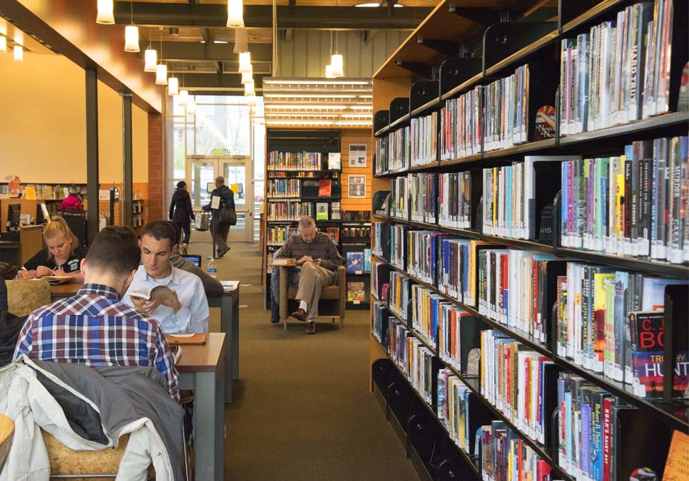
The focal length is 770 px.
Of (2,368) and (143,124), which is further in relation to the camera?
(143,124)

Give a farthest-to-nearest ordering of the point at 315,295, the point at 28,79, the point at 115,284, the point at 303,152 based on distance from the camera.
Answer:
1. the point at 28,79
2. the point at 303,152
3. the point at 315,295
4. the point at 115,284

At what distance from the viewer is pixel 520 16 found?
3.94 metres

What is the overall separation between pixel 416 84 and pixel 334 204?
624 cm

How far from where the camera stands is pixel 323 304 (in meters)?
9.19

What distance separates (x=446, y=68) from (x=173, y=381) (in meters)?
2.20

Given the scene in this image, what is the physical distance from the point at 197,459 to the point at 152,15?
29.1ft

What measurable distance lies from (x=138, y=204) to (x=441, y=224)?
15646 millimetres

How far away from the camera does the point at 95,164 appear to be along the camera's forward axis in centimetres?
1120

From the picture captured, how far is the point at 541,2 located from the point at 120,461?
2.81m

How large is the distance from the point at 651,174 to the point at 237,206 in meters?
21.4

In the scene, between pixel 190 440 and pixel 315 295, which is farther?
pixel 315 295

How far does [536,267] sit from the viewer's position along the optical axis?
8.70 feet

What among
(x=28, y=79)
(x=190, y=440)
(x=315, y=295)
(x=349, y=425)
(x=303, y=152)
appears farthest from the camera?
(x=28, y=79)

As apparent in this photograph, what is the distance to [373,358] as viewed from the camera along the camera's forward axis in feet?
20.5

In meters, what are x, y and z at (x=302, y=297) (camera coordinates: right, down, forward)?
(-0.48, 0.64, 8.66)

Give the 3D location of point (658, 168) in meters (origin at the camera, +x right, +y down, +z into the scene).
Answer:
(0.76, -0.17, 1.87)

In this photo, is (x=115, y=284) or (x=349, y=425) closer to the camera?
(x=115, y=284)

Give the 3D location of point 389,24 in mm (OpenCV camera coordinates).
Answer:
(614, -2978, 10633)

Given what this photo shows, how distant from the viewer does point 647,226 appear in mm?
1916

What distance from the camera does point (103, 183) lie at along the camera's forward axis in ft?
59.5

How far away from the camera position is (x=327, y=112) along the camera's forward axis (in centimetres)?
973

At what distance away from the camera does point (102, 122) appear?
18312mm
